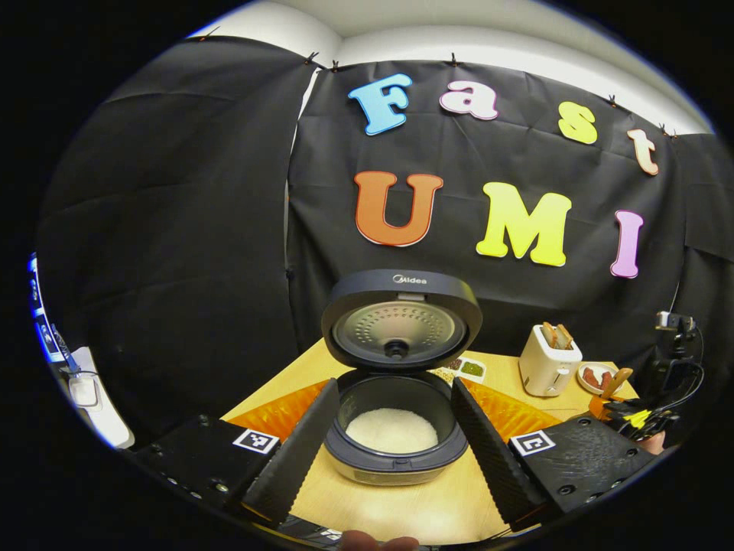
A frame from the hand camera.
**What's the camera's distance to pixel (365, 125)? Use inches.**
Pixel (365, 125) is at a depth of 30.5 in.

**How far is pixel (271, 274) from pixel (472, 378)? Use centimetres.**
A string stretched from pixel (271, 274) to pixel (472, 378) would measure 78.1 cm.

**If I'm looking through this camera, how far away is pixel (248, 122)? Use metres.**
From the viewpoint of this photo, pixel (248, 122) is 0.603 m away.

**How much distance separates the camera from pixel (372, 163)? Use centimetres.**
The camera is separated from pixel (372, 163) by 80.2 cm.

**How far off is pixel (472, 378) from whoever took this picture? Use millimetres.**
The z-distance from the camera to pixel (472, 378) is 557 mm.

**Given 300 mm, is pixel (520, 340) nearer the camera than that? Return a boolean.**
false

